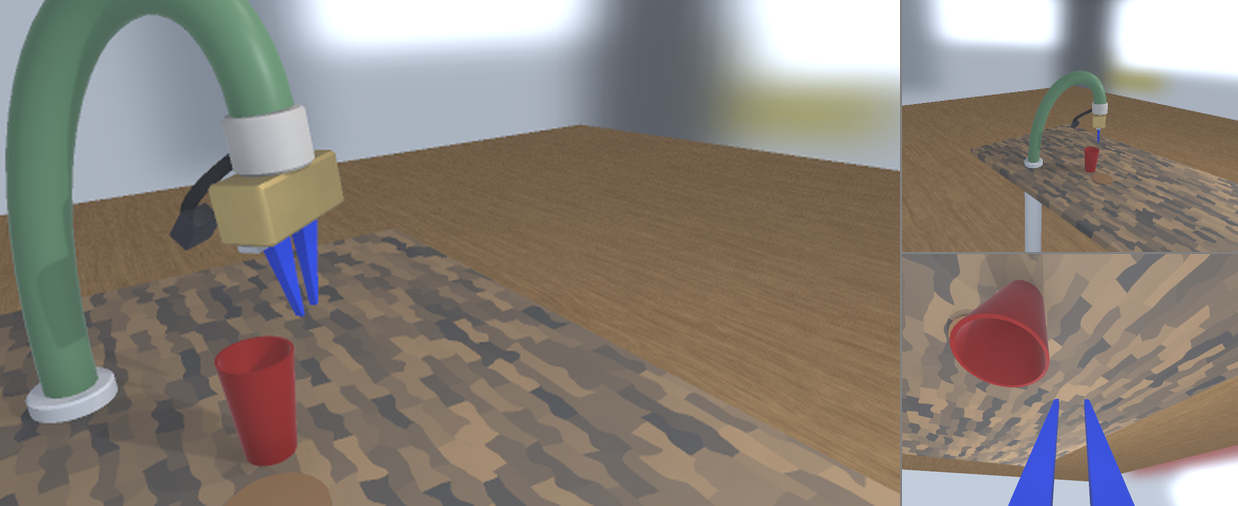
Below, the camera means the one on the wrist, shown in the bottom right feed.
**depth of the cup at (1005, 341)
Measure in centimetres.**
approx. 17.2 centimetres

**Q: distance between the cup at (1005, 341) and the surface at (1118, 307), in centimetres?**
approx. 15.1 centimetres

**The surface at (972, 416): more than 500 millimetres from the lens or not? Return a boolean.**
false

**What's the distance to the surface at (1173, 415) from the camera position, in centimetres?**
approx. 185.3 centimetres

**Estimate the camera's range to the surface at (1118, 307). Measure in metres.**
approx. 0.203 metres

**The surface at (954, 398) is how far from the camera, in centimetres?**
approx. 33.0 centimetres

